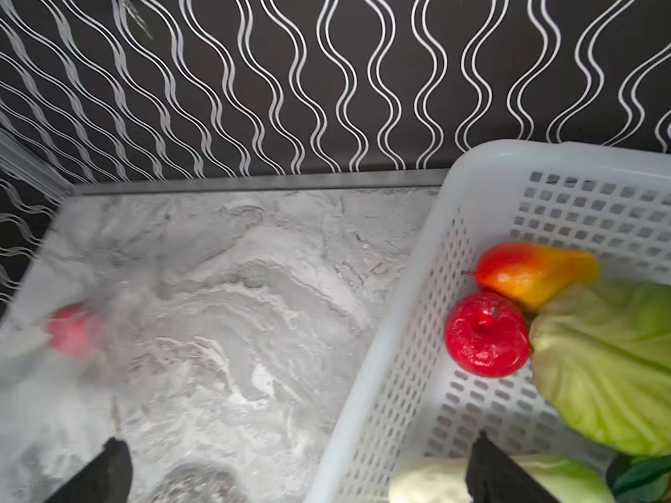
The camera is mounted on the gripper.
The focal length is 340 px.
Is the white perforated plastic basket at (362, 392) rightward of where the gripper currently is? -> Yes.
How far is the white perforated plastic basket at (362, 392) beyond where the jaws currently end, along the gripper axis? Answer in a sentence. -> In the pointing direction, the distance still to close between the jaws and the white perforated plastic basket at (362, 392) is 93 mm.
State the lateral offset of the round green toy cabbage at (636, 360) with respect to the gripper tips. Answer in a sentence. -> The side-to-side move that centers the gripper on the round green toy cabbage at (636, 360) is 186 mm to the right.
